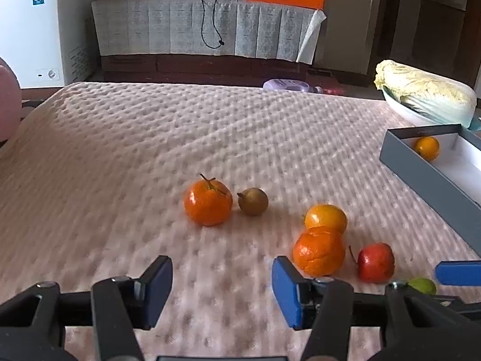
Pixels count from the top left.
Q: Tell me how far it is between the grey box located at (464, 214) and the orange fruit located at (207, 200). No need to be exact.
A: 0.25 meters.
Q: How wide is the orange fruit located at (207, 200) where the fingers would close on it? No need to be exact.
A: 0.04 meters.
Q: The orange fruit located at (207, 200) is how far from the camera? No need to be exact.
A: 0.27 meters.
